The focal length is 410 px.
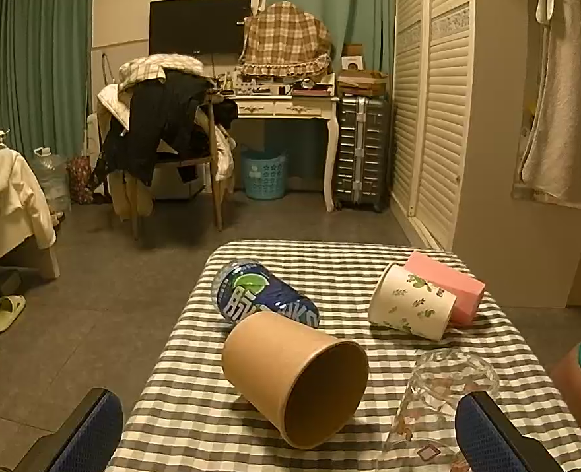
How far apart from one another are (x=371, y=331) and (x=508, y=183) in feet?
3.717

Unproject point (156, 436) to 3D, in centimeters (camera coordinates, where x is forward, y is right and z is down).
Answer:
(27.7, -10.5, 15.4)

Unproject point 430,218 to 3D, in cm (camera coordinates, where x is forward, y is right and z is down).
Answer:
(182.4, 65.4, -9.2)

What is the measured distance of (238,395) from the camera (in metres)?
0.328

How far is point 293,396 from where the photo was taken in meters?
0.311

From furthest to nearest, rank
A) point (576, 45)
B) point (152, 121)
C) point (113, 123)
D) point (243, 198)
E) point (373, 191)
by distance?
1. point (243, 198)
2. point (373, 191)
3. point (113, 123)
4. point (152, 121)
5. point (576, 45)

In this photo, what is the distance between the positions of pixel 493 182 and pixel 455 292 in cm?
104.4

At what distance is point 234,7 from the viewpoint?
8.201 ft

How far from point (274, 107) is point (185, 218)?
84.3 centimetres

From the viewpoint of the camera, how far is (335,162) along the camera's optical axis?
2.478 m

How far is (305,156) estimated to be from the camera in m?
2.765

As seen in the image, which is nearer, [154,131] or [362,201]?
[154,131]

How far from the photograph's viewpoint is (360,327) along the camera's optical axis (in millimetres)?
437

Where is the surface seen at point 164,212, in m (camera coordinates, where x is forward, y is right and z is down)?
(2.455, -0.783, -0.153)

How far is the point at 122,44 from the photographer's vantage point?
2680 millimetres

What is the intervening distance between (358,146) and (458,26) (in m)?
1.070

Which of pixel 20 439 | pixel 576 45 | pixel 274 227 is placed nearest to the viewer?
pixel 20 439

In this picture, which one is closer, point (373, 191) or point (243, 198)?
point (373, 191)

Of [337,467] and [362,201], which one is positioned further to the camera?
[362,201]

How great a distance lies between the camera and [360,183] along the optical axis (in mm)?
2483

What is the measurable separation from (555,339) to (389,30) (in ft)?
7.260

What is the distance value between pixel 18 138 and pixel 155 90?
2354 millimetres

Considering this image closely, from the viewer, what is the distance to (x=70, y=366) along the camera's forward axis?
1.078m
